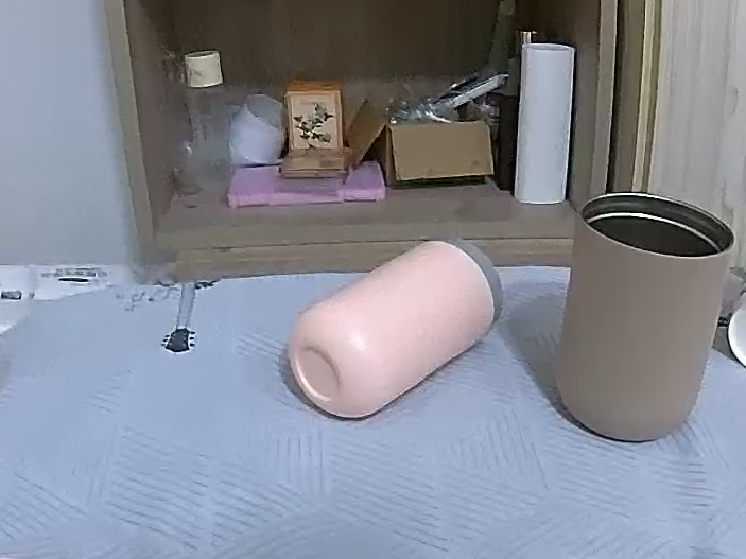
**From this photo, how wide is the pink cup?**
About 5.9 centimetres

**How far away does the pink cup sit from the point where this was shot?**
About 37.4 centimetres

